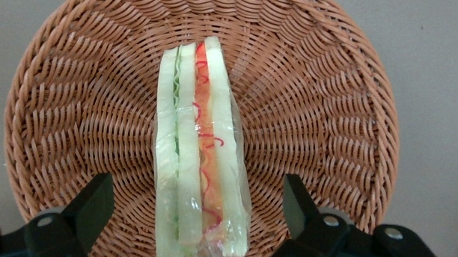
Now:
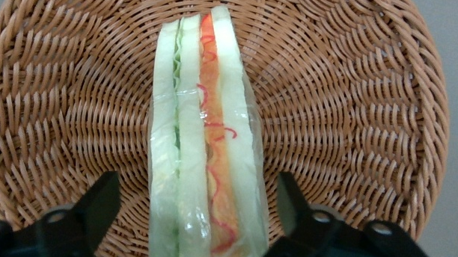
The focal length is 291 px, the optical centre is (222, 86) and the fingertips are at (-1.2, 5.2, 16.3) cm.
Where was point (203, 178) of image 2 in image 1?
[197, 176]
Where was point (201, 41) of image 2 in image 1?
[196, 66]
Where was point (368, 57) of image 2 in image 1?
[335, 78]
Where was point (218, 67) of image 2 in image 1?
[210, 89]
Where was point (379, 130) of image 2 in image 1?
[347, 139]
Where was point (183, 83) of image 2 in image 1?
[181, 101]
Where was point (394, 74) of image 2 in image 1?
[355, 92]
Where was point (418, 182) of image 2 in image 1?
[375, 182]
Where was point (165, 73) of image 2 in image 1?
[167, 93]
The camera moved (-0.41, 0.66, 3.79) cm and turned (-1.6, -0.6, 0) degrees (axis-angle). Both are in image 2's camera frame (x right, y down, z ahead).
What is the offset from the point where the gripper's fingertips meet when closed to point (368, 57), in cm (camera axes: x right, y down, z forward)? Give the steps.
In image 1: (335, 78)
Lens distortion: small
Without the rotation = (335, 78) rotated by (1.6, 0.6, 0) degrees = (339, 70)
Disparity in x = 339 − 368 = -29 px
Pixels from centre = 339 − 222 = 117 px
Depth = (focal length × move right − pixels from centre × move ahead) / disparity = (291 × (-0.41) − 117 × 3.79) / (-29) = (-119.31 − 443.43) / (-29) = -562.74 / (-29) = 19.4 cm
Right of the camera = (x − centre x) × depth / focal length = (368 − 222) × 19.4 / 291 = 9.7 cm
Down from the camera = (y − centre y) × depth / focal length = (57 − 86) × 19.4 / 291 = -1.9 cm
From the fingertips = (right, down, depth) − fingertips = (9.7, -1.9, 19.4) − (-1.2, 5.2, 16.3) = (10.9, -7.1, 3.1) cm
Would the fingertips close on that exact spot? no
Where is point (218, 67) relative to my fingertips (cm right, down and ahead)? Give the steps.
In image 1: (210, 89)
Lens distortion: small
Without the rotation = (210, 89) rotated by (1.6, 0.6, 0) degrees = (213, 81)
Disparity in y = 81 − 67 = 14 px
Pixels from centre = 81 − 86 = -5 px
Depth = (focal length × move down − pixels from centre × move ahead) / disparity = (291 × 0.66 − (-5) × 3.79) / 14 = (192.06 − (-18.95)) / 14 = 211.01 / 14 = 15.1 cm
Right of the camera = (x − centre x) × depth / focal length = (218 − 222) × 15.1 / 291 = -0.2 cm
Down from the camera = (y − centre y) × depth / focal length = (67 − 86) × 15.1 / 291 = -1.0 cm
From the fingertips = (right, down, depth) − fingertips = (-0.2, -1.0, 15.1) − (-1.2, 5.2, 16.3) = (1.0, -6.2, -1.2) cm
Would the fingertips close on that exact spot? no
